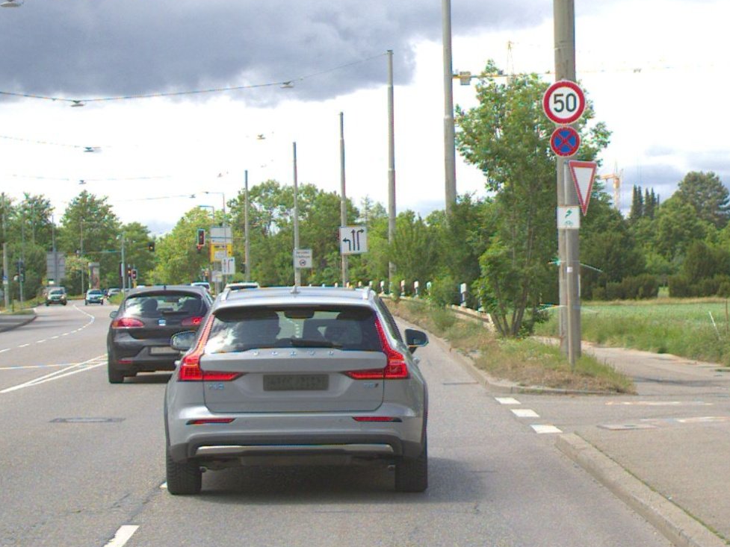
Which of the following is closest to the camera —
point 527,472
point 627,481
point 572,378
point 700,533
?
point 700,533

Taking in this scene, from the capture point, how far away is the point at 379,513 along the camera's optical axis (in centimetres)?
1740

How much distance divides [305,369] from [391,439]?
0.73m

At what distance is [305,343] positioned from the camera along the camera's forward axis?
1689cm

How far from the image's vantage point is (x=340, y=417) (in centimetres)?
1681

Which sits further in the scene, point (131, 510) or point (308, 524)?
point (131, 510)

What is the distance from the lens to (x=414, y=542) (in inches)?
601

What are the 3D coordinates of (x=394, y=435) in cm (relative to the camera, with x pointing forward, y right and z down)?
(1677, 19, 106)

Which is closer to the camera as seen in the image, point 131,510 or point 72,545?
point 72,545

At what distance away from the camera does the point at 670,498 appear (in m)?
16.9

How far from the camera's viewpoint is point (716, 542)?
1419 cm

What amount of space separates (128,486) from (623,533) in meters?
5.21

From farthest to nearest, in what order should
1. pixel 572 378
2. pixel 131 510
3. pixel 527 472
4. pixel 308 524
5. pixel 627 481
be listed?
pixel 572 378
pixel 527 472
pixel 627 481
pixel 131 510
pixel 308 524

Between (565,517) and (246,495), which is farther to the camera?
(246,495)

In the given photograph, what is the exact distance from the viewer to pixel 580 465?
850 inches

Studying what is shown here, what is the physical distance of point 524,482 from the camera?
19.7 m

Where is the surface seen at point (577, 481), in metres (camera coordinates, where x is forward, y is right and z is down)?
(19.83, 1.65, 1.60)

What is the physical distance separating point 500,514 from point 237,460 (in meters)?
1.86

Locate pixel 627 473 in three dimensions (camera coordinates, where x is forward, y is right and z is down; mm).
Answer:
(19127, 1959, 1487)

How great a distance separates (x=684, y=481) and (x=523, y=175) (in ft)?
94.1

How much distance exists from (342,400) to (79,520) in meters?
1.90

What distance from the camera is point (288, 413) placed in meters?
16.8

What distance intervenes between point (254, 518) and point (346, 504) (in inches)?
44.2
